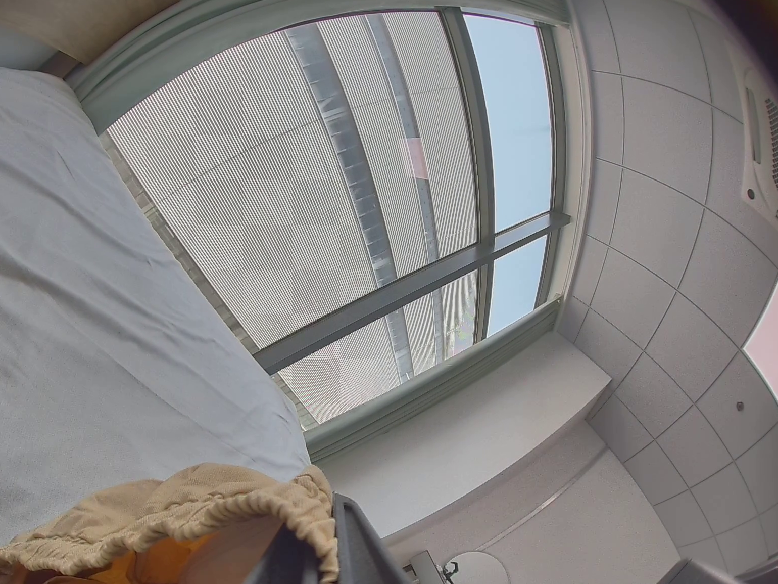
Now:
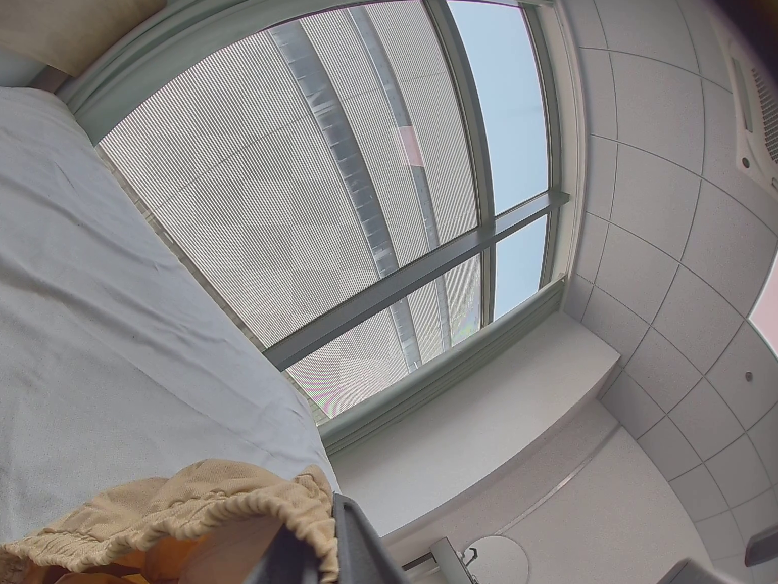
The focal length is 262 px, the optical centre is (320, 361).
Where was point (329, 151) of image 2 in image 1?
[336, 157]
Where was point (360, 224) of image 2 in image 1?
[361, 232]
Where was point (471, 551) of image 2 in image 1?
[452, 565]
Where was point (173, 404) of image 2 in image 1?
[154, 403]
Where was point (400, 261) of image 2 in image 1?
[398, 272]
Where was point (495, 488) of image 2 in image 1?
[479, 503]
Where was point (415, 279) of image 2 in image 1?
[412, 291]
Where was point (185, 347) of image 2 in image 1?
[171, 346]
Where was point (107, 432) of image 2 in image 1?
[84, 428]
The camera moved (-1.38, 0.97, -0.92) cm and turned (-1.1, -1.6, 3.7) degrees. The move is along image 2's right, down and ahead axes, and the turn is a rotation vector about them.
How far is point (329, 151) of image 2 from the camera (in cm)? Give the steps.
Match in image 1: (336, 157)
Lens distortion: too large to triangulate
Depth ≈ 97.8 cm
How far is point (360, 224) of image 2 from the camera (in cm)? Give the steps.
Match in image 1: (361, 232)
Lens distortion: too large to triangulate
Depth ≈ 126.3 cm
